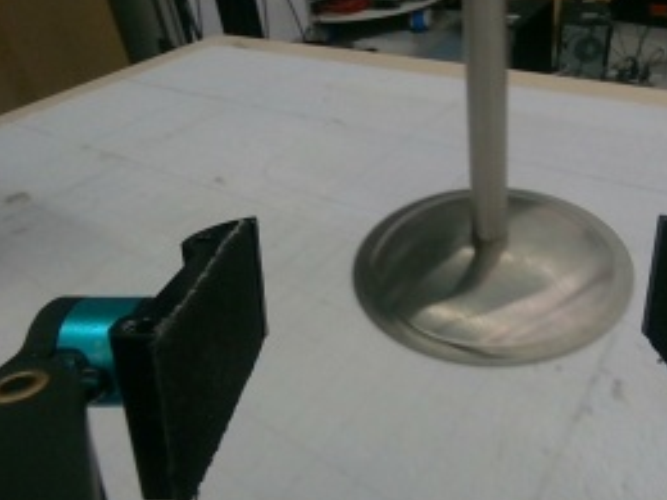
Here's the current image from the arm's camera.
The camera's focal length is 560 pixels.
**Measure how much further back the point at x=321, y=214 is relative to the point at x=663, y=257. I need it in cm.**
approximately 27.2 cm

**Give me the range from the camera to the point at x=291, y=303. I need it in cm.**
approximately 29.8 cm

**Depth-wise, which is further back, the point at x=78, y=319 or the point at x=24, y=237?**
the point at x=24, y=237

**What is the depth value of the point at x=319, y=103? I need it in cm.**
approximately 51.9 cm

